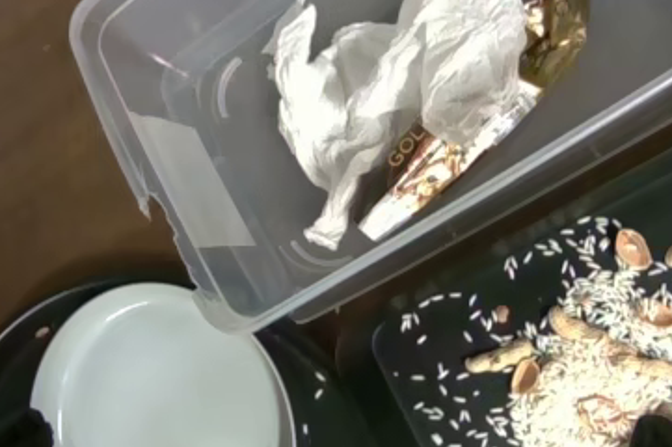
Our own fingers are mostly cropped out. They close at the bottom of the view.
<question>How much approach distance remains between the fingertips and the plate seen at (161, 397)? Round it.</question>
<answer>Looks like 23cm.</answer>
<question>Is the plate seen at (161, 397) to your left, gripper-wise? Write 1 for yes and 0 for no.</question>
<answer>1</answer>
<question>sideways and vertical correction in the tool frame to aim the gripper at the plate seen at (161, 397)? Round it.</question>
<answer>The gripper should go 11cm to the left and 19cm down.</answer>
